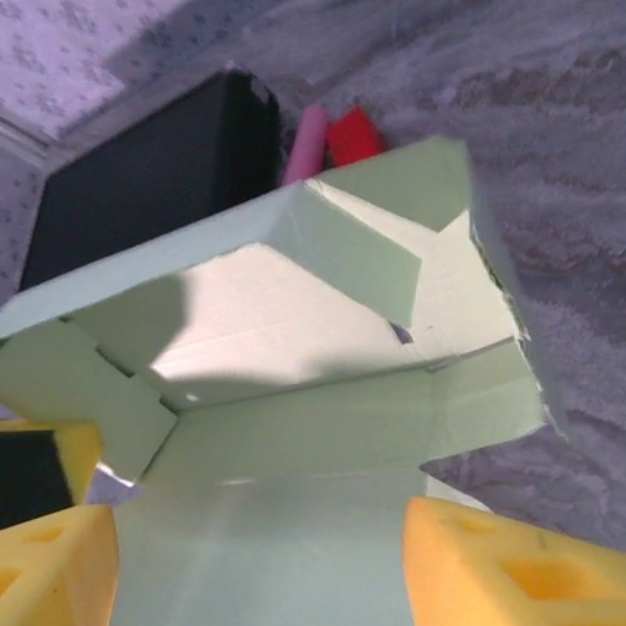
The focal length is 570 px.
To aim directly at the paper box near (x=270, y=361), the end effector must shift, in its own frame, down.
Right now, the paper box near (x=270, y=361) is 6 in from the gripper tips.
